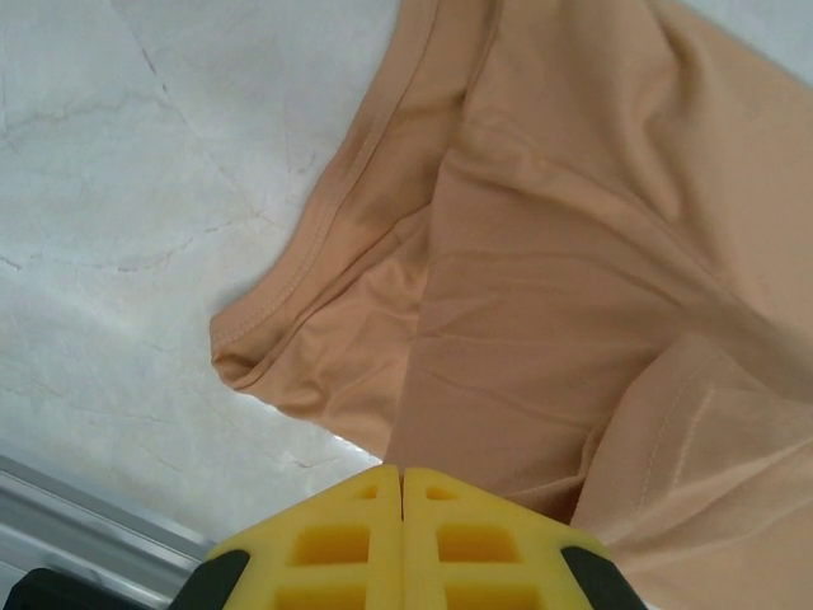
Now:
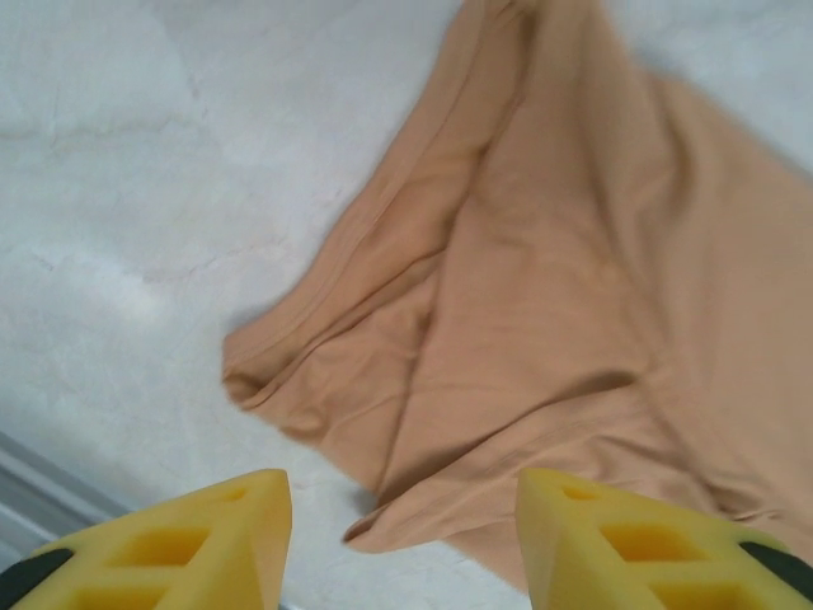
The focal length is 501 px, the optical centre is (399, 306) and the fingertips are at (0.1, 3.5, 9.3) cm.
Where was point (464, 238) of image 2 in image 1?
[449, 190]
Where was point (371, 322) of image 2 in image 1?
[360, 286]
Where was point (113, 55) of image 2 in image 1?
[59, 33]
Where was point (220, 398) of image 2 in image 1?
[212, 383]
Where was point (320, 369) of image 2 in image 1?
[313, 340]
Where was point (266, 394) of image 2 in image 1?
[259, 372]
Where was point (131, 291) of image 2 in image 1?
[107, 283]
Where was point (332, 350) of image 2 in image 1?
[323, 319]
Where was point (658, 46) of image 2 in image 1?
out of view
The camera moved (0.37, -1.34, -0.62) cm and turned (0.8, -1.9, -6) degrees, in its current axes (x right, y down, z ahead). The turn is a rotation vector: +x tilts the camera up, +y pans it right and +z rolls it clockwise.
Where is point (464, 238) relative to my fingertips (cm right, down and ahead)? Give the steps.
Same point in image 1: (449, 190)
Lens distortion: small
Corrected for the turn = (449, 190) rotated by (-0.8, 1.9, 6) degrees = (477, 204)
Shift in y = 204 − 238 = -34 px
Pixels from centre = 204 − 306 = -102 px
Depth = (focal length × move down − pixels from centre × move ahead) / shift = (501 × (-1.34) − (-102) × (-0.62)) / (-34) = (-671.34 − 63.24) / (-34) = -734.58 / (-34) = 21.6 cm
Right of the camera = (x − centre x) × depth / focal length = (464 − 399) × 21.6 / 501 = 2.8 cm
Down from the camera = (y − centre y) × depth / focal length = (238 − 306) × 21.6 / 501 = -2.9 cm
From the fingertips = (right, down, depth) − fingertips = (2.8, -2.9, 21.6) − (0.1, 3.5, 9.3) = (2.7, -6.4, 12.3) cm
Between the fingers? no
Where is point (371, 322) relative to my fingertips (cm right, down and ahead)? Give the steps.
Same point in image 1: (360, 286)
Lens distortion: small
Corrected for the turn = (360, 286) rotated by (-0.8, 1.9, 6) degrees = (379, 290)
Shift in y = 290 − 322 = -32 px
Pixels from centre = 290 − 306 = -16 px
Depth = (focal length × move down − pixels from centre × move ahead) / shift = (501 × (-1.34) − (-16) × (-0.62)) / (-32) = (-671.34 − 9.92) / (-32) = -681.26 / (-32) = 21.3 cm
Right of the camera = (x − centre x) × depth / focal length = (371 − 399) × 21.3 / 501 = -1.2 cm
Down from the camera = (y − centre y) × depth / focal length = (322 − 306) × 21.3 / 501 = 0.7 cm
From the fingertips = (right, down, depth) − fingertips = (-1.2, 0.7, 21.3) − (0.1, 3.5, 9.3) = (-1.3, -2.8, 12.0) cm
Between the fingers? no
